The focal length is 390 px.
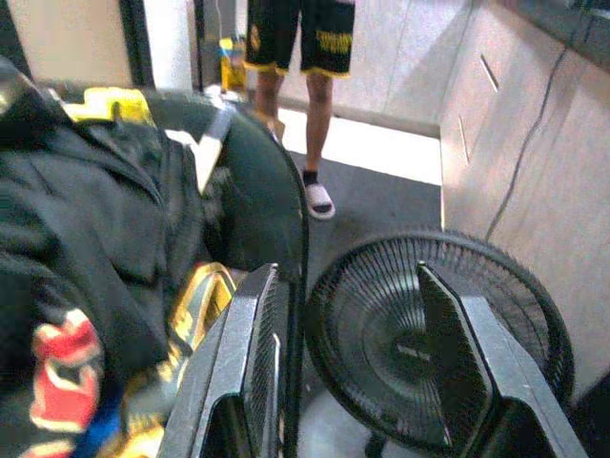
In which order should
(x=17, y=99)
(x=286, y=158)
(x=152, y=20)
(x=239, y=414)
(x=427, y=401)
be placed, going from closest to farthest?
(x=239, y=414)
(x=17, y=99)
(x=286, y=158)
(x=427, y=401)
(x=152, y=20)

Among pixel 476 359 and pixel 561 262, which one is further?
pixel 561 262

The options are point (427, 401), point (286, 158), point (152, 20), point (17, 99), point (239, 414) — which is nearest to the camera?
point (239, 414)

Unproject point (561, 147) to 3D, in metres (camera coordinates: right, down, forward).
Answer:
(0.440, -0.136, 0.662)

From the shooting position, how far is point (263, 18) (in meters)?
1.164

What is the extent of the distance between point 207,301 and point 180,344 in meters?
0.039

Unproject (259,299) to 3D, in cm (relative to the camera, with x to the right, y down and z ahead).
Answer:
(-1.0, 1.6, 8.7)

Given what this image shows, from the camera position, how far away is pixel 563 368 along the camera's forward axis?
0.441m

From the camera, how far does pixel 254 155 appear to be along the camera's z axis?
404 millimetres

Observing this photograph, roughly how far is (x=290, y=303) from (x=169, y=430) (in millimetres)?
383

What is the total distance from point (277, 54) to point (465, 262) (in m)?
0.998

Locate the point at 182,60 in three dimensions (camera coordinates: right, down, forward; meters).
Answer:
(-0.378, -0.510, 1.190)

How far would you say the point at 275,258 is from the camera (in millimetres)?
427

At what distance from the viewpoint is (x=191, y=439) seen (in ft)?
0.204

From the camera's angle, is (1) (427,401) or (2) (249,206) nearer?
(2) (249,206)

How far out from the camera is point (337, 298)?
0.542m

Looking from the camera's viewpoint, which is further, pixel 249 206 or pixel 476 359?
pixel 249 206

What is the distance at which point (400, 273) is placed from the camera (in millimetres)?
499

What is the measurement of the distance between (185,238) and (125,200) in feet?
0.170

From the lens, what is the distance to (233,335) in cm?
7.8

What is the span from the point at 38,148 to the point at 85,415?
0.148 meters

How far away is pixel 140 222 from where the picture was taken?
224 millimetres

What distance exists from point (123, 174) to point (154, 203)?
0.99 inches
